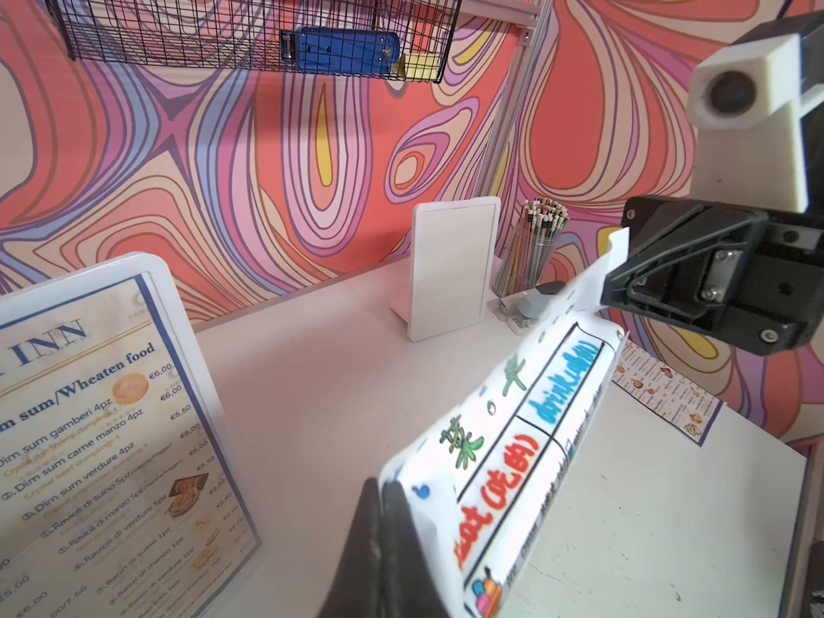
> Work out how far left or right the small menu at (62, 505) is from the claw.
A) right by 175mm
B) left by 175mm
B)
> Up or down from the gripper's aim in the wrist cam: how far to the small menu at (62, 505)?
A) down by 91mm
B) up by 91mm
A)
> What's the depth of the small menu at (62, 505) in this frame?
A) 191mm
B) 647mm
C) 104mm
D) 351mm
A)
